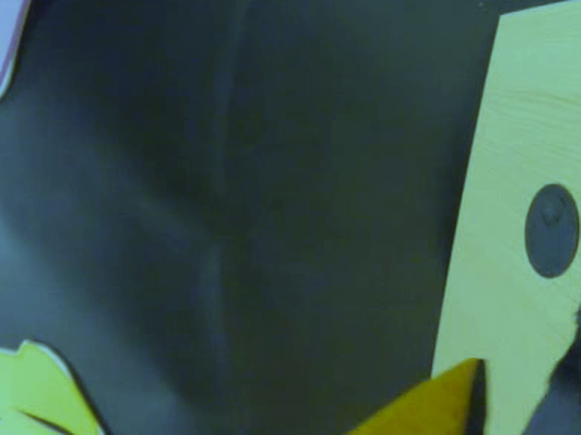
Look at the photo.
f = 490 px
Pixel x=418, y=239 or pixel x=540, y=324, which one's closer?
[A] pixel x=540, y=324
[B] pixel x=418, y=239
[A]
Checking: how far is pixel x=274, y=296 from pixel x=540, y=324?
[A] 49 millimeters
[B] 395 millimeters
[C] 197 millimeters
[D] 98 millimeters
[C]
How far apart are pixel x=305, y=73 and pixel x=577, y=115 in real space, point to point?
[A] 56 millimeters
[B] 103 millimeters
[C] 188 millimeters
[C]
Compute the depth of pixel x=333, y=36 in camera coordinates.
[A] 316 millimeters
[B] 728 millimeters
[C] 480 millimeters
[A]
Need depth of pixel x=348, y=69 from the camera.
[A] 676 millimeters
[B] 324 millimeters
[B]
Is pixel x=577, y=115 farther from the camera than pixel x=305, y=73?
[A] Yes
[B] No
[B]
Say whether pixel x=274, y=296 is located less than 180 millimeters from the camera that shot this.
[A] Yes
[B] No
[B]
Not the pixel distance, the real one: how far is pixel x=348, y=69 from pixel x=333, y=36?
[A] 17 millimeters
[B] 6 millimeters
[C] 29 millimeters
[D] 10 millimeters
[C]
